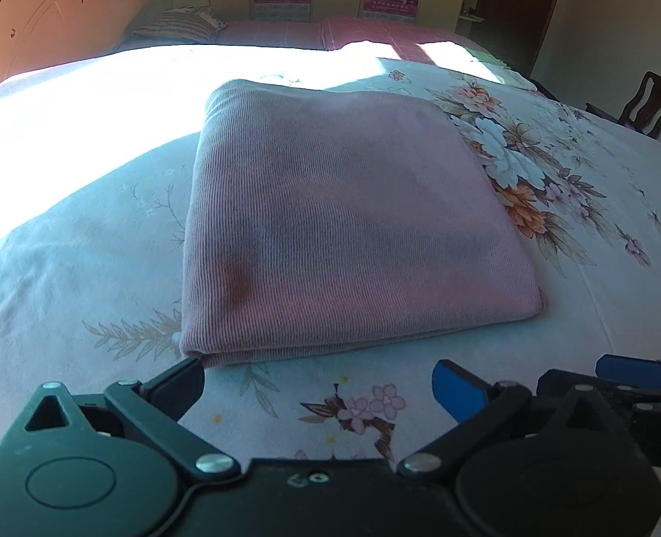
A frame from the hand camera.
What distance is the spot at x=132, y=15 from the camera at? 122.2 centimeters
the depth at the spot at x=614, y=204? 36.4 centimeters
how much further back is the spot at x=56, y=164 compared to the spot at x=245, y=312 11.1 centimeters
